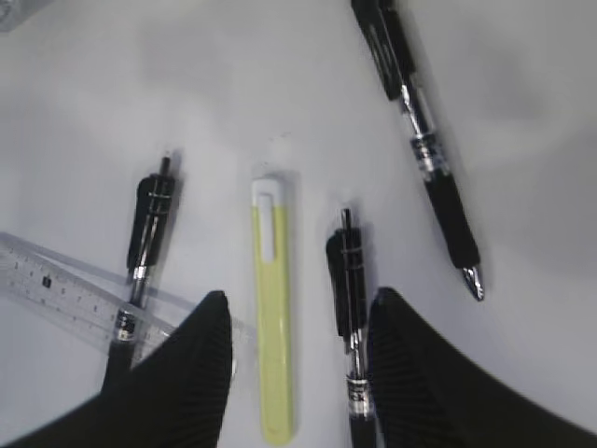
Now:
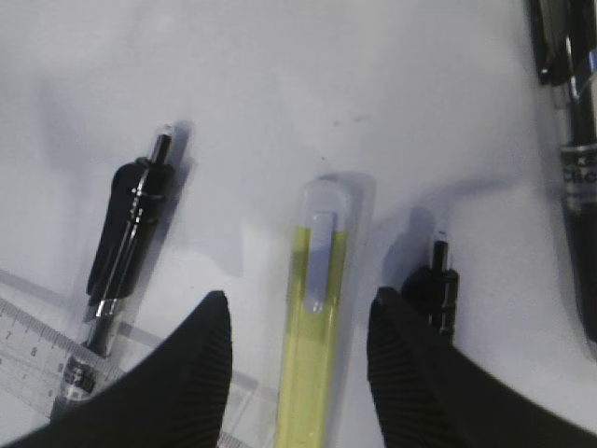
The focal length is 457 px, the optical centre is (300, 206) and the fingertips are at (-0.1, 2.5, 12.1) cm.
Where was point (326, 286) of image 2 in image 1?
[273, 244]
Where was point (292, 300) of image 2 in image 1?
[254, 256]
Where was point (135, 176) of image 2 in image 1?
[151, 185]
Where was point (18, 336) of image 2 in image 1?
[85, 299]
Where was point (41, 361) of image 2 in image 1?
[100, 315]
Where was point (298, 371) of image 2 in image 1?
[266, 309]
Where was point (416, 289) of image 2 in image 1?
[332, 240]
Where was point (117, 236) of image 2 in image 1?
[142, 225]
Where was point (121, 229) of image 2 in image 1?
[144, 220]
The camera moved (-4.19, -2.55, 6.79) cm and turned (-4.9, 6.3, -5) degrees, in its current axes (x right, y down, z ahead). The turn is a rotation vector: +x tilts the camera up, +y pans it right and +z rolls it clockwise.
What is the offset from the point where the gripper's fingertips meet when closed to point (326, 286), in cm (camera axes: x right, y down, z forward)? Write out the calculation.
Match in image 1: (273, 244)
Lens distortion: small
Corrected for the turn = (273, 244) rotated by (4.9, -6.3, 5) degrees = (221, 200)
Shift in x = 221 − 326 = -105 px
Pixels from centre = 221 − 300 = -79 px
Depth = (focal length × move right − pixels from centre × move ahead) ÷ shift = (457 × (-4.19) − (-79) × 6.79) ÷ (-105) = (-1914.83 − (-536.41)) ÷ (-105) = -1378.42 ÷ (-105) = 13.1 cm
Right of the camera = (x − centre x) × depth ÷ focal length = (326 − 300) × 13.1 ÷ 457 = 0.7 cm
Down from the camera = (y − centre y) × depth ÷ focal length = (286 − 206) × 13.1 ÷ 457 = 2.3 cm
Offset = (right, down, depth) − fingertips = (0.7, 2.3, 13.1) − (-0.1, 2.5, 12.1) = (0.8, -0.2, 1.0) cm
Is that point where the fingertips would close? maybe
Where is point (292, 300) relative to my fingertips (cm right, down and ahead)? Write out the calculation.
Match in image 1: (254, 256)
Lens distortion: small
Corrected for the turn = (254, 256) rotated by (4.9, -6.3, 5) degrees = (200, 211)
Shift in x = 200 − 292 = -92 px
Pixels from centre = 200 − 300 = -100 px
Depth = (focal length × move right − pixels from centre × move ahead) ÷ shift = (457 × (-4.19) − (-100) × 6.79) ÷ (-92) = (-1914.83 − (-679)) ÷ (-92) = -1235.83 ÷ (-92) = 13.4 cm
Right of the camera = (x − centre x) × depth ÷ focal length = (292 − 300) × 13.4 ÷ 457 = -0.2 cm
Down from the camera = (y − centre y) × depth ÷ focal length = (300 − 206) × 13.4 ÷ 457 = 2.8 cm
Offset = (right, down, depth) − fingertips = (-0.2, 2.8, 13.4) − (-0.1, 2.5, 12.1) = (-0.1, 0.3, 1.3) cm
Is that point where the fingertips would close? maybe
